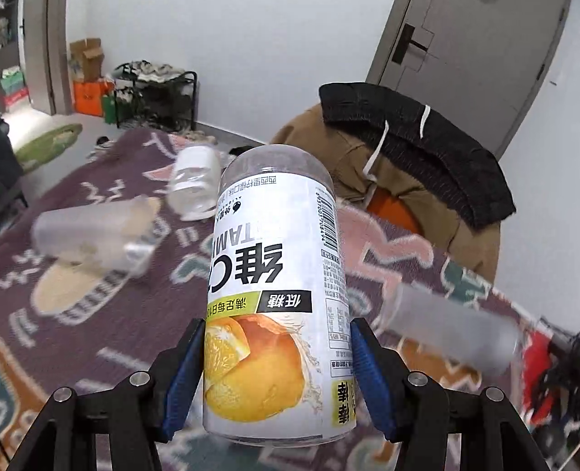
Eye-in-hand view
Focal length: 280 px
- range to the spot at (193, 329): 98 mm
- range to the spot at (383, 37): 1111 mm
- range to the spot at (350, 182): 594 mm
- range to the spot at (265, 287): 93 mm
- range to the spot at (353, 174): 584 mm
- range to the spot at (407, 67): 1174 mm
